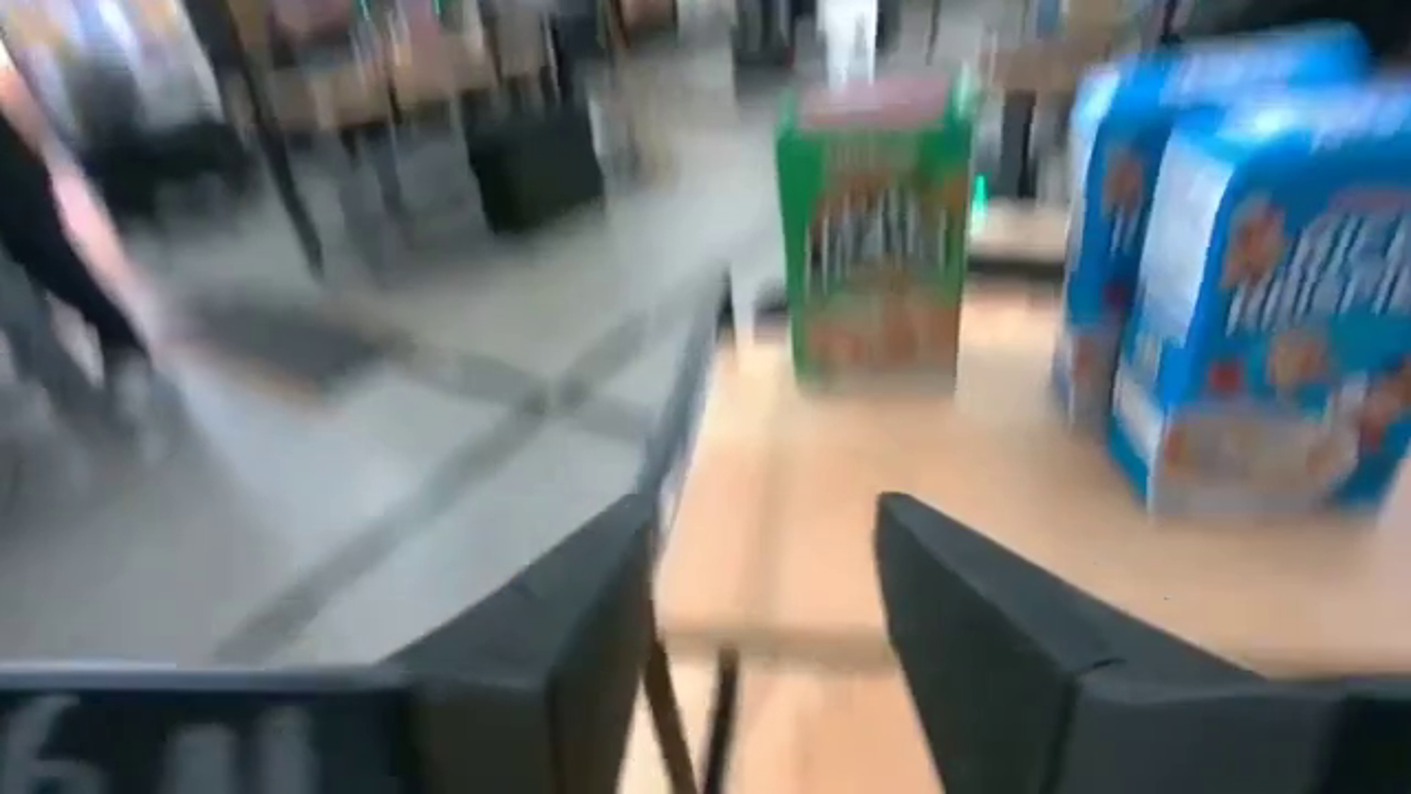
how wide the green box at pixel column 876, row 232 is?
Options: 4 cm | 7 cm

7 cm

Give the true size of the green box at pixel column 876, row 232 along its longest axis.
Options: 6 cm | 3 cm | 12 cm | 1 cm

12 cm

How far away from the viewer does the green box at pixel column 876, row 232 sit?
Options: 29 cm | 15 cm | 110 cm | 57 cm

29 cm

